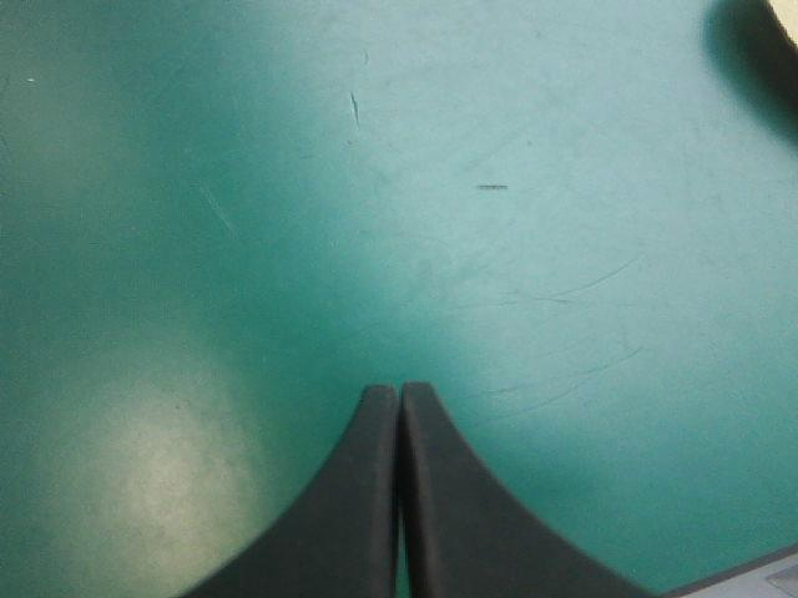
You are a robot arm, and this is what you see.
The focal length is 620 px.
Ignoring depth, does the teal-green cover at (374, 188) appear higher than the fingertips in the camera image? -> yes
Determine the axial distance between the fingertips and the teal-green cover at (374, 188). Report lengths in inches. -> 3.4 inches
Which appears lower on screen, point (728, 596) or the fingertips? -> point (728, 596)
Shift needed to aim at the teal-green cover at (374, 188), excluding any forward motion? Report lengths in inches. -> 0.3 inches to the left, 1.1 inches up
